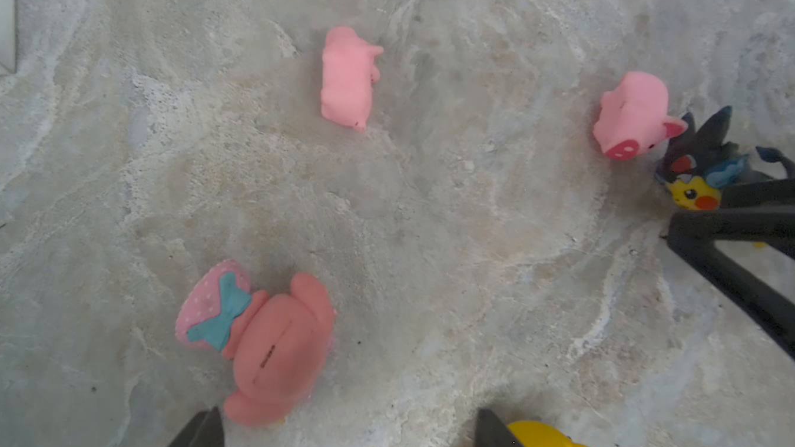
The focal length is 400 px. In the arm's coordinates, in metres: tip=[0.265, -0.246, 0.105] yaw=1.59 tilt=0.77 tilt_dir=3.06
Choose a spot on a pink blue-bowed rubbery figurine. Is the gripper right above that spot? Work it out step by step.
Pink blue-bowed rubbery figurine: pixel (279, 349)
Going straight down, the gripper lands at: (328, 379)
Gap right in the image ~ -0.021 m
Gap up in the image ~ 0.014 m
Image right, in the arm's axes = (cos(yaw), sin(yaw)) = (cos(1.59), sin(1.59)) = (-0.019, 1.000)
Image up, in the arm's axes = (-sin(yaw), cos(yaw)) = (-1.000, -0.019)
Move = gap right * image right + gap up * image up = -0.021 * (-0.019, 1.000) + 0.014 * (-1.000, -0.019) = (-0.014, -0.021) m
New position = tip + move = (0.265, -0.246) + (-0.014, -0.021) = (0.251, -0.267) m
Distance to move = sqrt((-0.014)**2 + (-0.021)**2) = 0.025 m
Lined up (within 0.02 m)? 0.025 >= 0.02, so no
